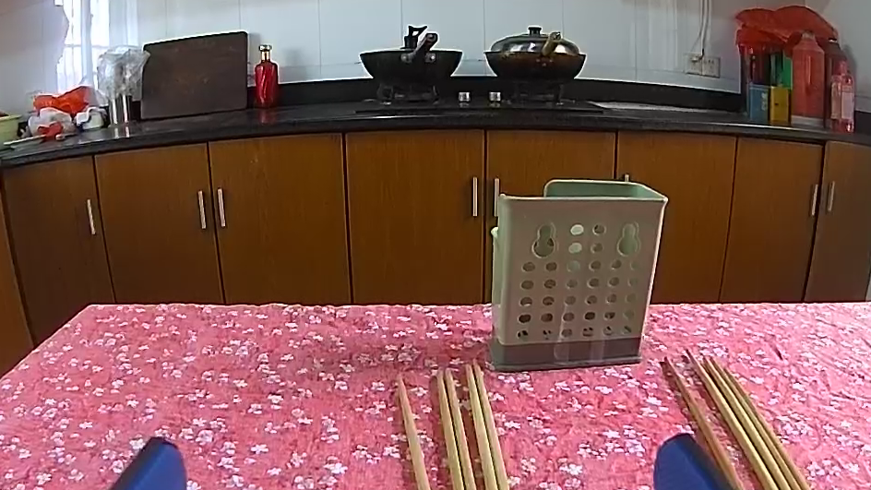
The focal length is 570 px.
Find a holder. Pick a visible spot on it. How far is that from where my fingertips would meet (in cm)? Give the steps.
Where the fingertips would meet: at (421, 435), depth ≈ 13.1 cm
Holder: at (570, 276), depth ≈ 41.7 cm
Ahead = object depth − fingertip depth = 41.7 − 13.1 = 28.6 cm
Right of the fingertips ≈ 11.2 cm
Down from the fingertips ≈ -4.3 cm
Total distance = √(ahead² + right² + down²) = √(28.6² + 11.2² + (-4.3)²) = 31.0 cm
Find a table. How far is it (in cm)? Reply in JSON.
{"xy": [241, 424], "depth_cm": 37.2}
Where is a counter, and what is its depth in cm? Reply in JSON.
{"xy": [204, 128], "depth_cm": 142.4}
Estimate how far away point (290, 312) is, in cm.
54.9
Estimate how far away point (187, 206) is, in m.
1.466
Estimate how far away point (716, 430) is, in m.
0.349
